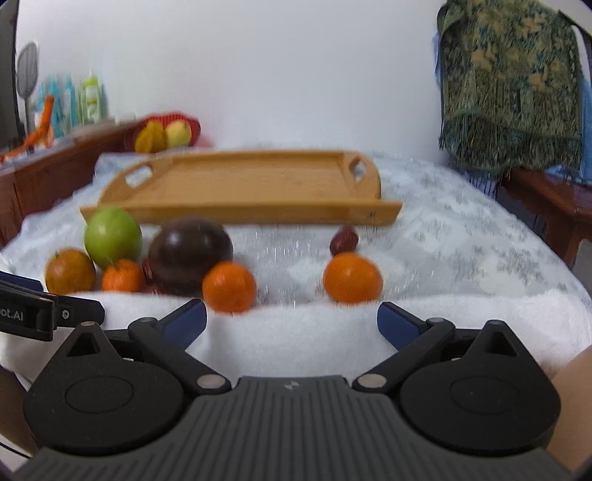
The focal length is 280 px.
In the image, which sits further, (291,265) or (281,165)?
(281,165)

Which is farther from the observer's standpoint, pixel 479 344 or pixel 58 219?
pixel 58 219

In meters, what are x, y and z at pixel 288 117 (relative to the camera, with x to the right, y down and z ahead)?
(-0.016, -0.351, 0.754)

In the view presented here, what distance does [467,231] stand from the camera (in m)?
0.276

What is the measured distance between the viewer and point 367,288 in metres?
0.168

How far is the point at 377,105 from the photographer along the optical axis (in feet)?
2.332

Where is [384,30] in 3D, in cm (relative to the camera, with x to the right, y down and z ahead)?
(26.0, -59.3, 59.6)

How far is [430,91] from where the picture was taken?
665 millimetres

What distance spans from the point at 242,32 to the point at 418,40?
0.518 meters

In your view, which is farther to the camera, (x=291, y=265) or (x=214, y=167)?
(x=214, y=167)

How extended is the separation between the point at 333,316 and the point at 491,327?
102mm

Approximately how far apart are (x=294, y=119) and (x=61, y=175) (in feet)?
2.110

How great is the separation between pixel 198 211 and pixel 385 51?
2.350 feet

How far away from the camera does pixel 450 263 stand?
0.738 ft

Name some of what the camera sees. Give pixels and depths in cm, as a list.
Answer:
- patterned cloth [507, 85]: 51.9 cm
- wooden tray [252, 185]: 36.5 cm
- dark purple fruit [191, 252]: 17.3 cm
- green apple [113, 237]: 19.8 cm
- folded white towel [296, 333]: 15.4 cm

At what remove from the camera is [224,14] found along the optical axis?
0.604m

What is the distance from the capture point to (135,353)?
0.248 ft

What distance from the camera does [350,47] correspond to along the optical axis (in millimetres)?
636
